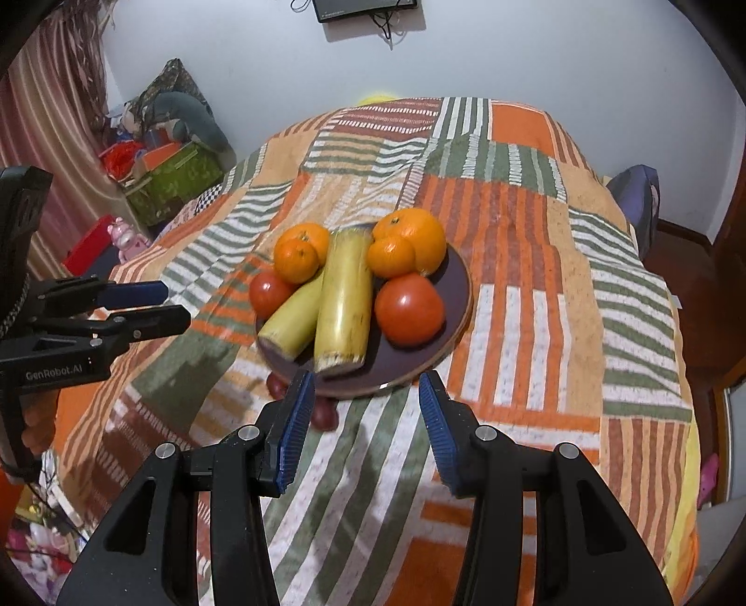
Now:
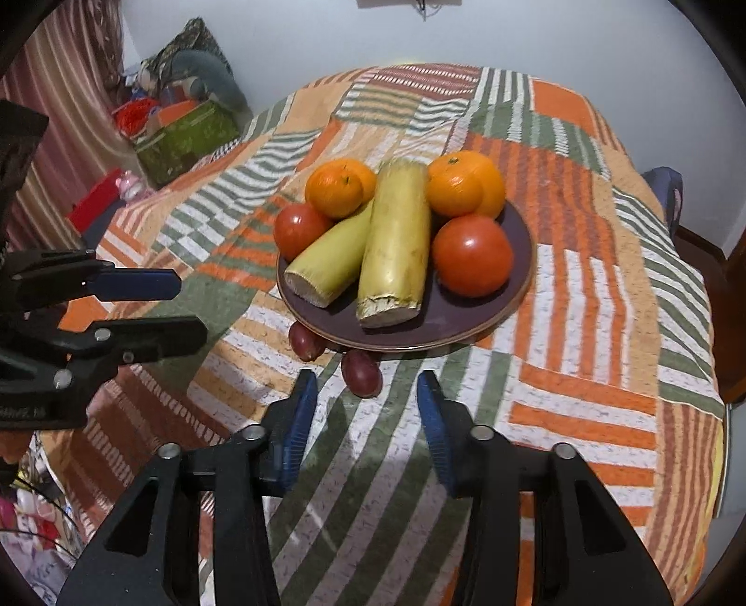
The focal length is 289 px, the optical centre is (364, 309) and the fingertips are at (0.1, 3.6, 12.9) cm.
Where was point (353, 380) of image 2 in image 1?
[314, 419]
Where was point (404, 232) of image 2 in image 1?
[346, 299]
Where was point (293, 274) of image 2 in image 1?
[263, 337]
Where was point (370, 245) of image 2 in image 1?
[322, 310]
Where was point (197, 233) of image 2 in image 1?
[187, 291]
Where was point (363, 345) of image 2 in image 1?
[322, 391]
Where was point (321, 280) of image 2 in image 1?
[285, 342]
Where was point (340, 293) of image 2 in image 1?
[304, 349]
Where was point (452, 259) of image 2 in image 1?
[389, 316]
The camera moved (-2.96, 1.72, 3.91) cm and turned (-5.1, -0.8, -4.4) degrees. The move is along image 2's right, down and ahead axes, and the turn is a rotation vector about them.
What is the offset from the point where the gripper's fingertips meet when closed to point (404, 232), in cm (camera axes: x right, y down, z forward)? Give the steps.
In image 1: (346, 299)
Lens distortion: small
Corrected for the turn = (346, 299) rotated by (5.1, 0.8, 4.4) degrees = (352, 272)
Shift in x = 352 - 404 = -52 px
Pixels from centre = 352 - 364 = -12 px
Depth = (focal length * move right - pixels from centre * move ahead) / shift = (289 * (-2.96) - (-12) * 3.91) / (-52) = (-855.44 - (-46.92)) / (-52) = -808.52 / (-52) = 15.5 cm
Right of the camera: about 2.2 cm
Down from the camera: about -4.3 cm
Offset = (right, down, depth) - fingertips = (2.2, -4.3, 15.5) - (0.1, 3.6, 12.9) = (2.1, -7.9, 2.6) cm
Would closing now pinch that exact spot? no
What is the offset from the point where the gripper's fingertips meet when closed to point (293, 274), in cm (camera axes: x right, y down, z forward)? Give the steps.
In image 1: (263, 337)
Lens distortion: small
Corrected for the turn = (263, 337) rotated by (5.1, 0.8, 4.4) degrees = (267, 304)
Shift in y = 304 - 274 = 30 px
Pixels from centre = 304 - 309 = -5 px
Depth = (focal length * move down - pixels from centre * move ahead) / shift = (289 * 1.72 - (-5) * 3.91) / 30 = (497.08 - (-19.55)) / 30 = 516.63 / 30 = 17.2 cm
Right of the camera: about -4.4 cm
Down from the camera: about -2.1 cm
Offset = (right, down, depth) - fingertips = (-4.4, -2.1, 17.2) - (0.1, 3.6, 12.9) = (-4.5, -5.7, 4.3) cm
Would closing now pinch that exact spot? no
